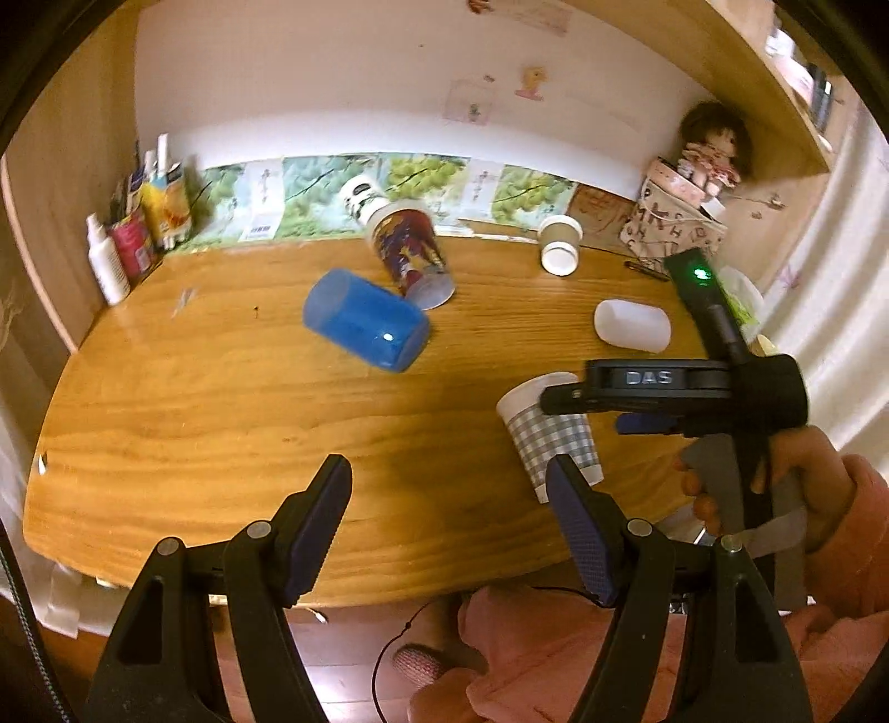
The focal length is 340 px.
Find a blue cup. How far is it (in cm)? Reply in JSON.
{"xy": [371, 322], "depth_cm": 26.8}
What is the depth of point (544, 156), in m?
0.490
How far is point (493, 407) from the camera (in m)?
0.300
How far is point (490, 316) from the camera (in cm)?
38.1
